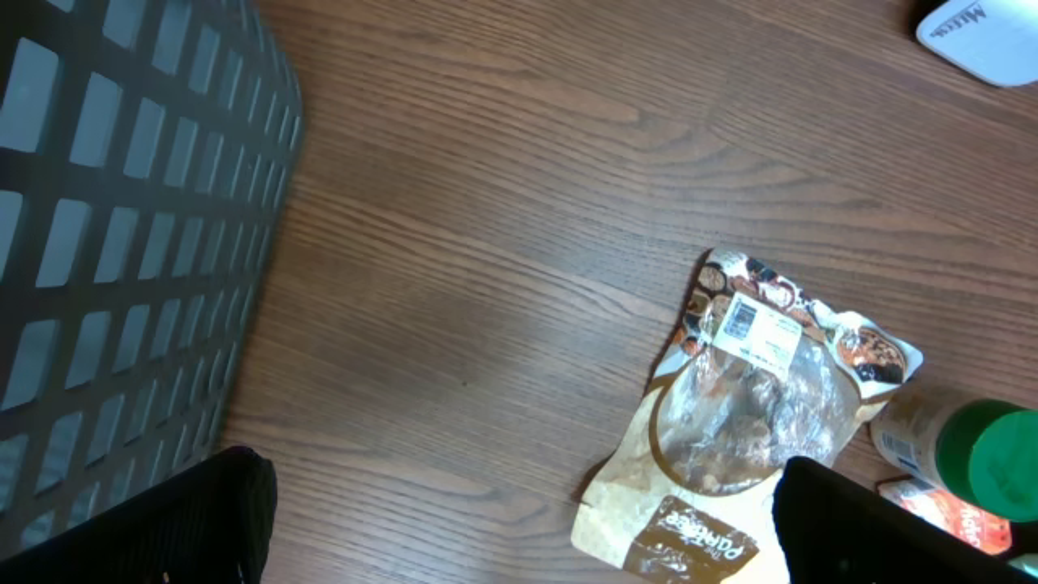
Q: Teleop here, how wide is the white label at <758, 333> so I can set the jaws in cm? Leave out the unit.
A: 4.8
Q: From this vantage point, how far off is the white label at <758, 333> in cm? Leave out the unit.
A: 34.7
